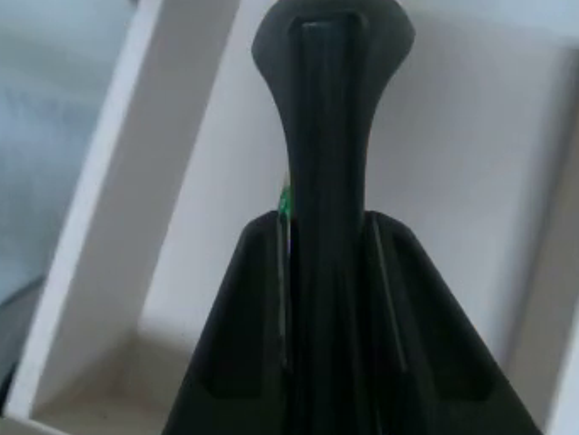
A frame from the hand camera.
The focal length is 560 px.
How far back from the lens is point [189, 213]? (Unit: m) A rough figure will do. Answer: About 0.52 m from the camera.
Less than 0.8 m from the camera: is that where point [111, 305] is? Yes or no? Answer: yes
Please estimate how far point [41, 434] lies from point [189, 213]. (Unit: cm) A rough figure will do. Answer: 22 cm
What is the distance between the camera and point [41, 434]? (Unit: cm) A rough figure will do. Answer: Depth: 39 cm.
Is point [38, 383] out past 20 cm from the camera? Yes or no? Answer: yes
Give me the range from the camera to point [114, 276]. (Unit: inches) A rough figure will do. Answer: It's roughly 19 in from the lens.
